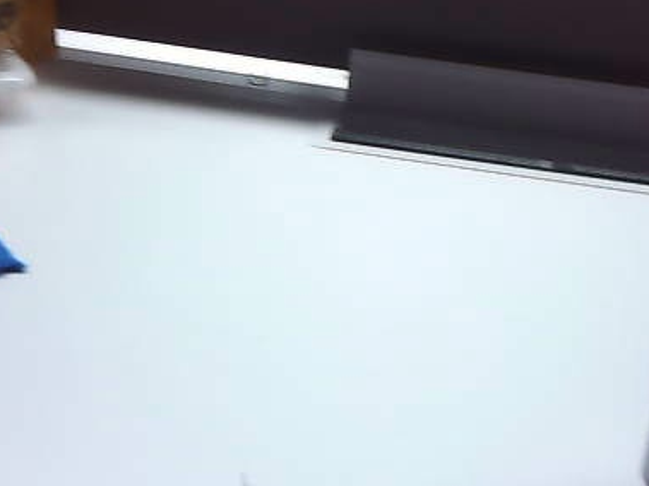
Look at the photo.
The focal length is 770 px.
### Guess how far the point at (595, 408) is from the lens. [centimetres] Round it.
37 cm, roughly.

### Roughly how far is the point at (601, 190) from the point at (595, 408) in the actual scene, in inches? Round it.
Best guess: 11 in.

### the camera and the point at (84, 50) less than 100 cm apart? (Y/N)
Y

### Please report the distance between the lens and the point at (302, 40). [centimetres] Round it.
It's about 75 cm away.

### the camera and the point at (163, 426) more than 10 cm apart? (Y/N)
Y

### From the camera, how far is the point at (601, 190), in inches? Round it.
Depth: 24 in.

